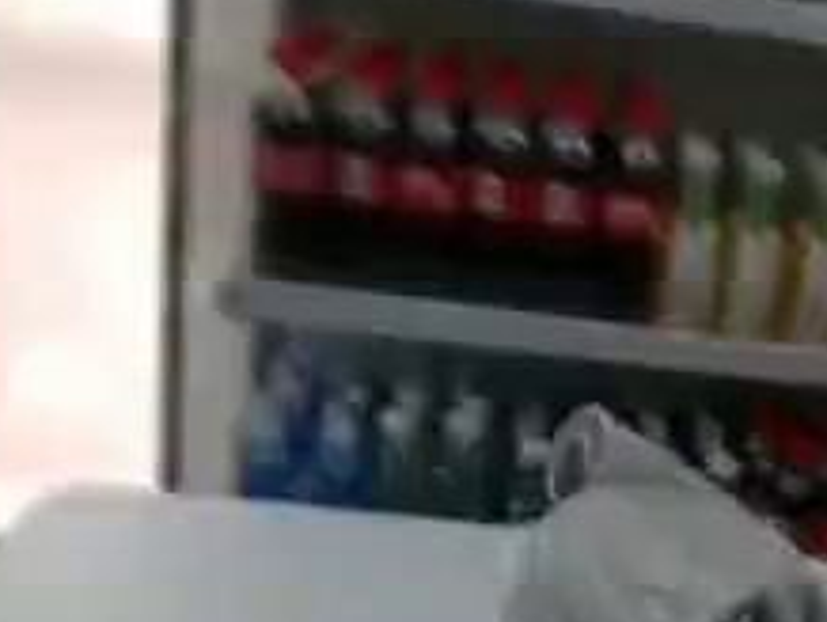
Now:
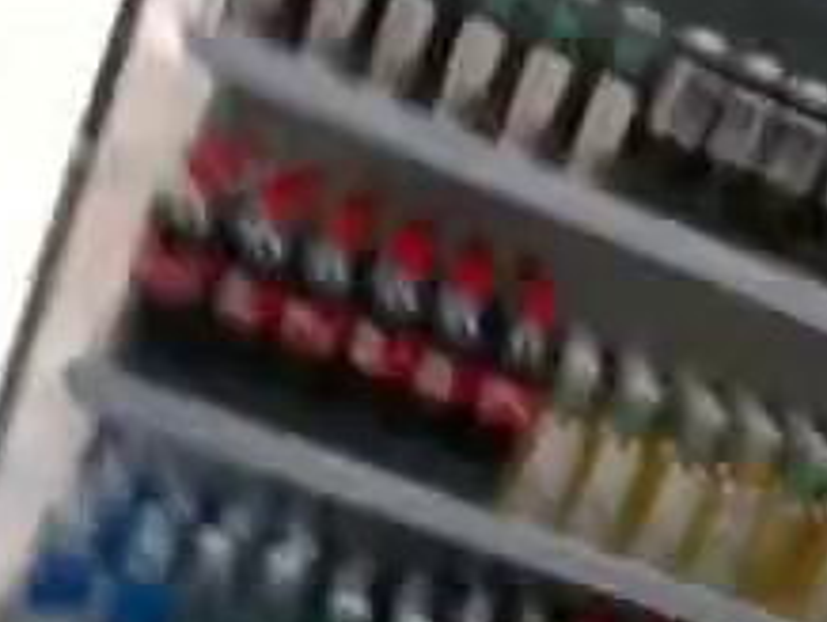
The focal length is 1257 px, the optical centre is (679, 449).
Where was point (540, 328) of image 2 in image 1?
[651, 135]
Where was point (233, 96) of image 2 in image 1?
out of view
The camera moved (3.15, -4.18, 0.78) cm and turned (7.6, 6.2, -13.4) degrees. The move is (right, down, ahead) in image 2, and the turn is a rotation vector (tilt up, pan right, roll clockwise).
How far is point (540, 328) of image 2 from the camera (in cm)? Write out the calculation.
Match in image 1: (651, 135)
Lens distortion: small
With the camera's turn undone = (651, 135) rotated by (-7.6, -6.2, 13.4) degrees = (571, 291)
Shift in y = 291 - 328 = -37 px
Pixels from centre = 291 - 449 = -158 px
Depth = (focal length * move down - pixels from centre * move ahead) / shift = (1257 * (-4.18) - (-158) * 0.78) / (-37) = (-5254.26 - (-123.24)) / (-37) = -5131.02 / (-37) = 138.7 cm
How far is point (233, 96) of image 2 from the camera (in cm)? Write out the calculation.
Match in image 1: out of view, so can't triangulate
Depth by eye ~ 154.1 cm
